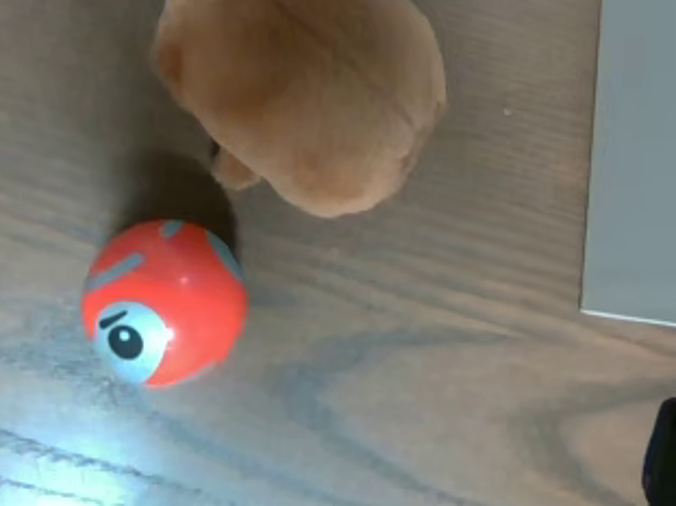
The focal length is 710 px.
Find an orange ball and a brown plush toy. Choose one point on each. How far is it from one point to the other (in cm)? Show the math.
Orange ball: pixel (164, 283), depth ≈ 23.1 cm
Brown plush toy: pixel (294, 51), depth ≈ 22.5 cm
Difference in the image plane ≈ 8.6 cm
Depth difference = 23.1 − 22.5 = 0.6 cm
Straight-line distance = √(difference in the image plane² + depth difference²) = √(8.6² + 0.6²) = 8.6 cm
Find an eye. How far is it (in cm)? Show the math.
Location: (131, 335)
Edges: (98, 324), (162, 356)
Apparent span = √((162 − 98)² + (356 − 324)²) = 72 px
Actual span ≈ 2.4 cm
Depth = focal length × actual span ÷ apparent span = 710 × 2.4 ÷ 72 = 23.7 cm
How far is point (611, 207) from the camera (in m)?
0.301
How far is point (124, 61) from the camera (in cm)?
29.3
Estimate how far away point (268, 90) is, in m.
0.227
